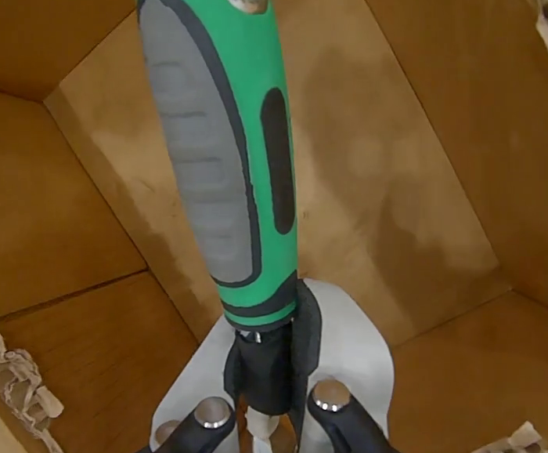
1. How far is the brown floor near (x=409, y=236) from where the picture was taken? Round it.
About 0.25 meters.
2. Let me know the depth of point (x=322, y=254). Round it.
Its depth is about 0.27 meters.
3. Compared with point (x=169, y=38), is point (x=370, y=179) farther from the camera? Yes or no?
yes
